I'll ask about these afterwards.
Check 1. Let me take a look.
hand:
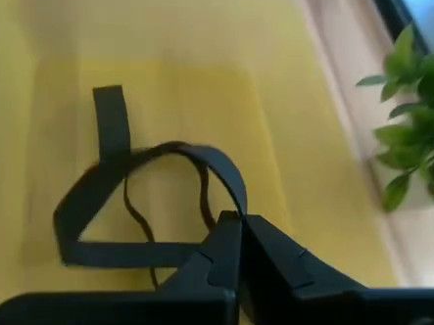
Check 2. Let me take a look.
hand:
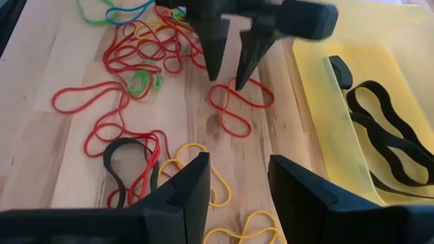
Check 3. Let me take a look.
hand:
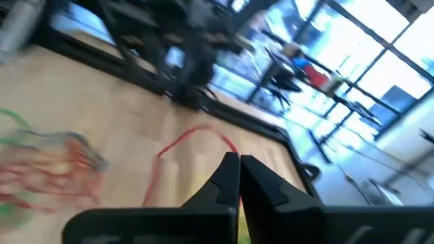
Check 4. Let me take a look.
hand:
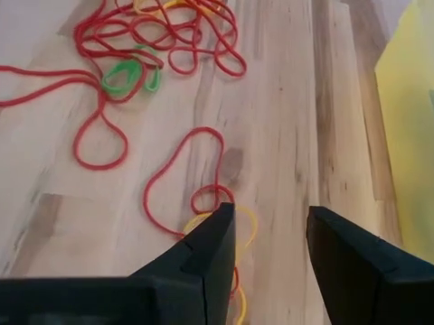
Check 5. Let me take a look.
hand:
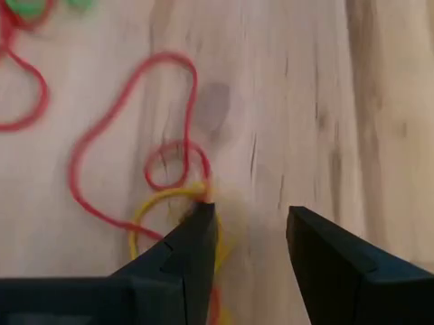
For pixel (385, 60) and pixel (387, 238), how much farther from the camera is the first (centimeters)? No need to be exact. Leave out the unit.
3
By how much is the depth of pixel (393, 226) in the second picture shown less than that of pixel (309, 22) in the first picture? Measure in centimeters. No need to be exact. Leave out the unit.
29
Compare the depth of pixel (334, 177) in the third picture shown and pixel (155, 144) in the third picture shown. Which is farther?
pixel (334, 177) in the third picture shown
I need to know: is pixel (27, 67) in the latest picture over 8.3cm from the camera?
yes
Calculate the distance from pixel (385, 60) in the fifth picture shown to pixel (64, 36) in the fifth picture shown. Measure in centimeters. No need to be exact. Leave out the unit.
15
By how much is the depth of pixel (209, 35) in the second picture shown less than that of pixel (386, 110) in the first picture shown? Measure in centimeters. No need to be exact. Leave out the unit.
8
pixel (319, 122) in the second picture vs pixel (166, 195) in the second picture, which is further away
pixel (319, 122) in the second picture
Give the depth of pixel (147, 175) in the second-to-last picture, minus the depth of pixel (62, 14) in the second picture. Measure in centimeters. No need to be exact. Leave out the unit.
-10
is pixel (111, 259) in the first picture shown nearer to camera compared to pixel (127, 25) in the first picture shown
yes
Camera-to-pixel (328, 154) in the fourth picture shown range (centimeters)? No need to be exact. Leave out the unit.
22
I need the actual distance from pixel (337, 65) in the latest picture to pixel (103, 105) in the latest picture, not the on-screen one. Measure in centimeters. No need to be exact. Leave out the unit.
11
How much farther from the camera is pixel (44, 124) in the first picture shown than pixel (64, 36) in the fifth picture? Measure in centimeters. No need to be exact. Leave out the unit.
6
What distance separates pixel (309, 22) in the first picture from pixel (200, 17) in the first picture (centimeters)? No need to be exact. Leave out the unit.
15
